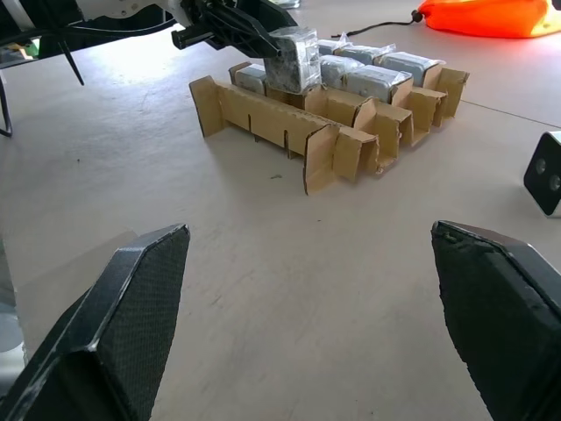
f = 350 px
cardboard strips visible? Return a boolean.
True

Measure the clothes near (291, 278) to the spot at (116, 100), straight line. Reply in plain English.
No clothes in view, so I can't say.

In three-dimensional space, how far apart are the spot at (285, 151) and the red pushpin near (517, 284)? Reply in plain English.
I can't answer that: there isn't a red pushpin in the photo.

